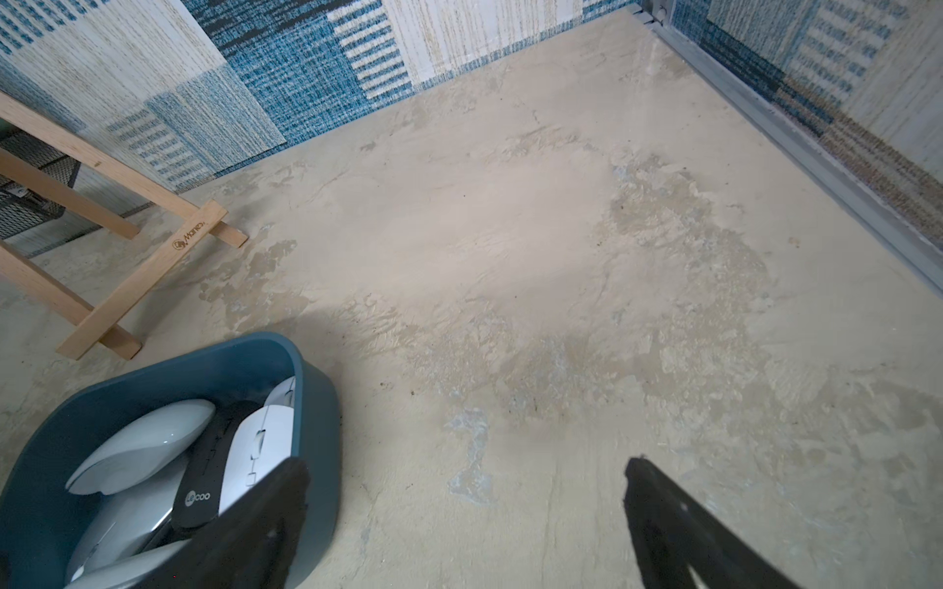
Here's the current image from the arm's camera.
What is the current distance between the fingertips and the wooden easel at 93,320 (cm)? 43.8 cm
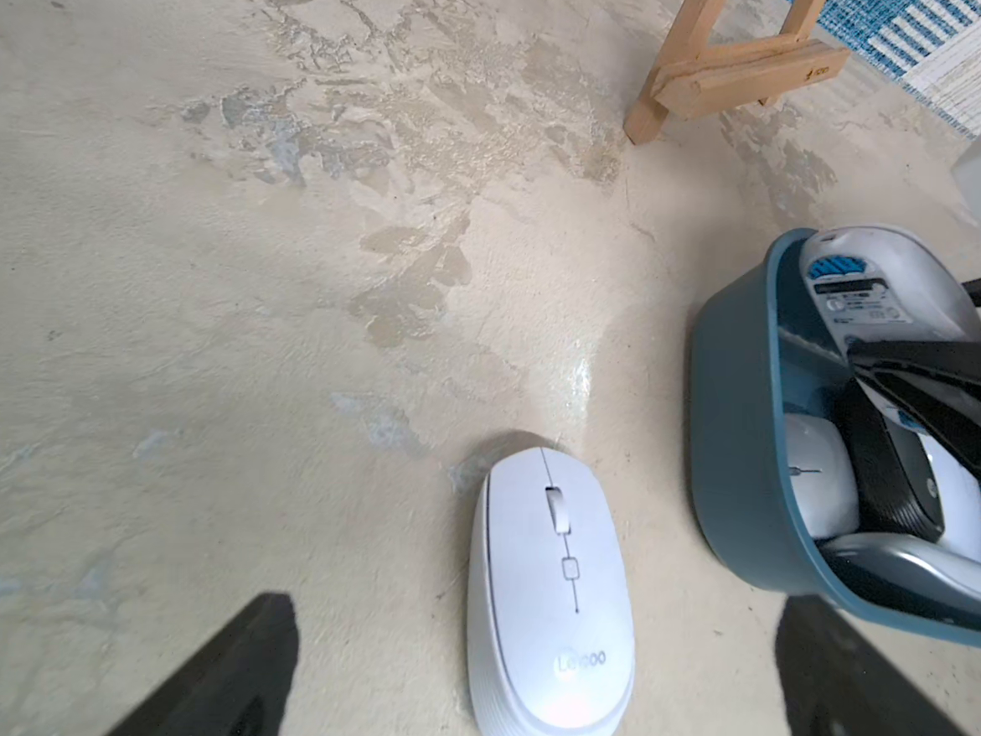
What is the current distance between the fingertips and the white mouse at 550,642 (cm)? 9.9 cm
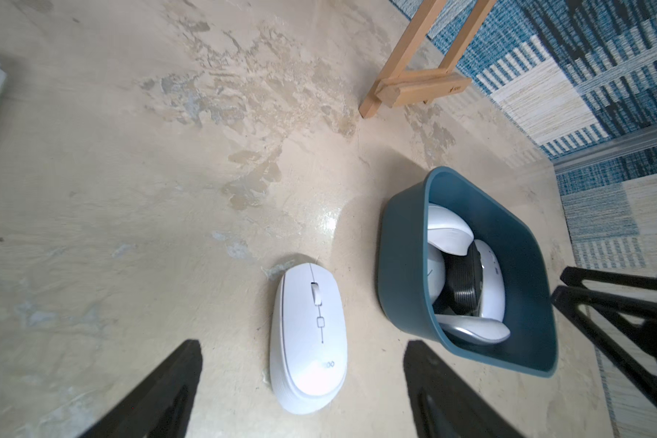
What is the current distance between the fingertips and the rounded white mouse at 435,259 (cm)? 22.1 cm
